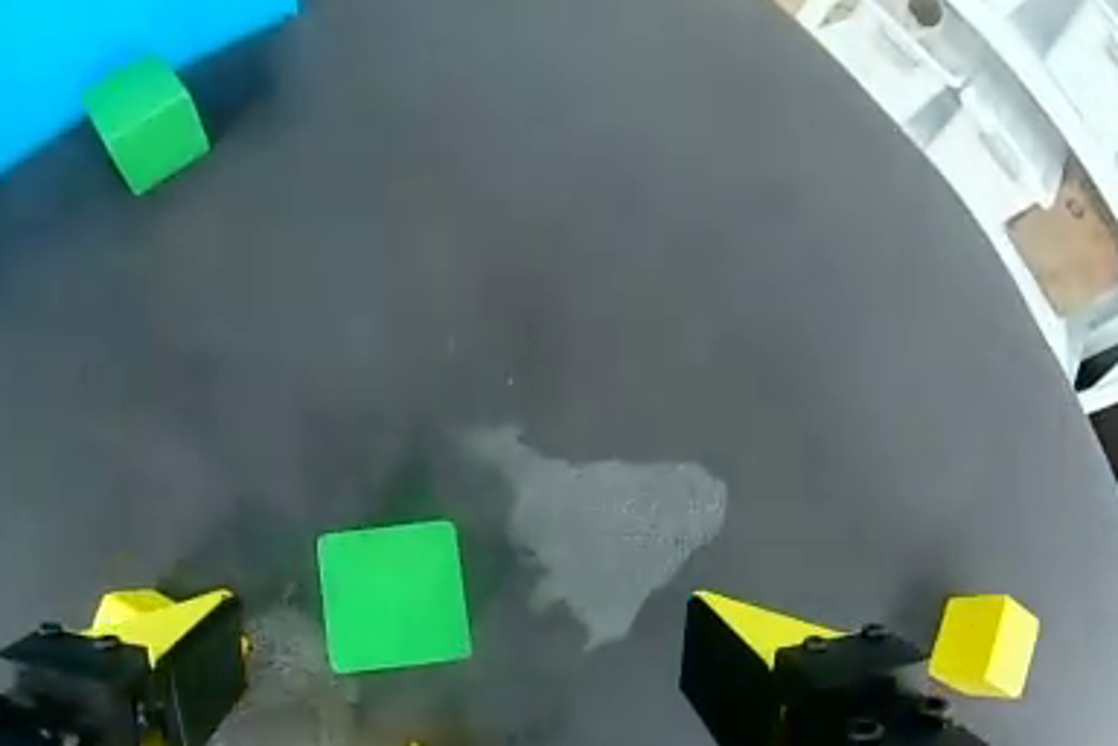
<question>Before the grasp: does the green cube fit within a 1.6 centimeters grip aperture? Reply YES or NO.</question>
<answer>NO.</answer>
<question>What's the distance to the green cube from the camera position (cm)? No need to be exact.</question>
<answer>About 12 centimeters.</answer>
